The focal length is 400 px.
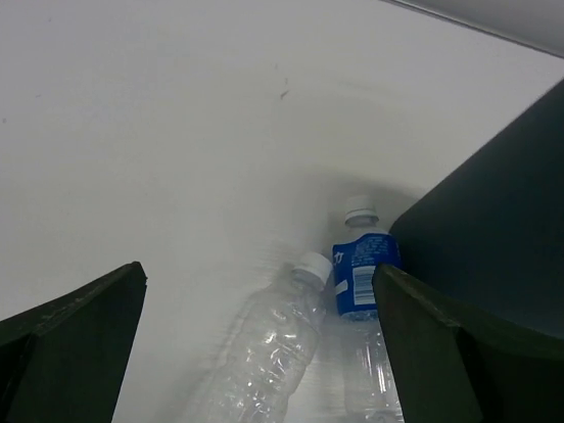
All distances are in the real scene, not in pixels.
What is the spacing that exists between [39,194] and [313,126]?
0.929 ft

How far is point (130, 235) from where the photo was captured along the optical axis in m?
0.35

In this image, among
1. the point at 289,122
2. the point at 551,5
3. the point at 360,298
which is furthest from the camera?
the point at 551,5

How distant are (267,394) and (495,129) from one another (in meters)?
0.45

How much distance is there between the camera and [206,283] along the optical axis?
35.5cm

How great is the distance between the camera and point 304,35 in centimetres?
50.7

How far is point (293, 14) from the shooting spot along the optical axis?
516mm

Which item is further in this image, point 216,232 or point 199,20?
point 199,20

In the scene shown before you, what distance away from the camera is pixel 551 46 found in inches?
28.00

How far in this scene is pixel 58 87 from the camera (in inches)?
15.23

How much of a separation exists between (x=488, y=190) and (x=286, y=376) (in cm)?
22.1

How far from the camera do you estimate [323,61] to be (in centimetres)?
49.9

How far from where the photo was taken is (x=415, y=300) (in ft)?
0.35

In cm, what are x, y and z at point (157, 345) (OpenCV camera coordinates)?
(-10.3, 11.1, 32.5)

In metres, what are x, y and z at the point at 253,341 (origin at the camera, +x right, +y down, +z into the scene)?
(-0.025, 0.114, 0.347)

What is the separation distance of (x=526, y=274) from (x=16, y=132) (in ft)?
1.40

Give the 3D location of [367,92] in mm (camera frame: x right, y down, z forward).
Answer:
(105, -147, 501)

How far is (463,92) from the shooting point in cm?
55.0

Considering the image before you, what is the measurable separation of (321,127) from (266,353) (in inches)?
9.97

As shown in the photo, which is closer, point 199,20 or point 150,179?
point 150,179

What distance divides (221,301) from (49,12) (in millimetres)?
350

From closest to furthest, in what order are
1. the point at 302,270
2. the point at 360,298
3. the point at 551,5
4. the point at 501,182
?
the point at 501,182
the point at 360,298
the point at 302,270
the point at 551,5
